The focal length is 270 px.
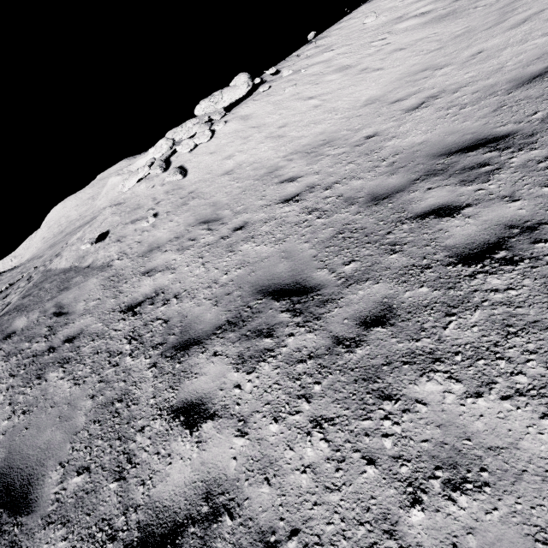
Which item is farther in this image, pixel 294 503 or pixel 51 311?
pixel 51 311

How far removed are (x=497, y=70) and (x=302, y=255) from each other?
6821mm

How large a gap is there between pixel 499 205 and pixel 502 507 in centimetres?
321

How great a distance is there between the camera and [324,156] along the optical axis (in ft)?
24.2

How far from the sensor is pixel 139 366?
166 inches

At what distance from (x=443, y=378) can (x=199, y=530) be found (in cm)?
234

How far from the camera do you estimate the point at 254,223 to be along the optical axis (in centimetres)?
613

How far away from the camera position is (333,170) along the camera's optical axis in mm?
6504

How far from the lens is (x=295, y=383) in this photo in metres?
2.80

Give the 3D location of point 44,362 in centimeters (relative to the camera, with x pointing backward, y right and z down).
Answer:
(-521, -436, 169)

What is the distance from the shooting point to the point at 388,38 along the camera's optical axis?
11.8m

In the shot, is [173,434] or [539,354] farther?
[173,434]

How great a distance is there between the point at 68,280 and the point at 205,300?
6.17m

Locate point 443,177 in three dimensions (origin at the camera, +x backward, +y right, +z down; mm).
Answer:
(-4430, 2734, -1557)

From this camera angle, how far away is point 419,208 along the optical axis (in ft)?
13.4

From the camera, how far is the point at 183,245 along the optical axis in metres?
6.77

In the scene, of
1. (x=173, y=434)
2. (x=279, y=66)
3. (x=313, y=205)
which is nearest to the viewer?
(x=173, y=434)

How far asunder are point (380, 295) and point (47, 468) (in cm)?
455

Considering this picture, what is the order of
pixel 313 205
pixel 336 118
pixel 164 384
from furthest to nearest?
pixel 336 118 > pixel 313 205 > pixel 164 384

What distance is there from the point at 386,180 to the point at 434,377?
4.06 m

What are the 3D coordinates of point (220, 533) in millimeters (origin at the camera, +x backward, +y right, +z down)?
(-2154, -421, 2036)

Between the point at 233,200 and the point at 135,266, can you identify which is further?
the point at 233,200

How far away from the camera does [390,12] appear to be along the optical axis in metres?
14.0
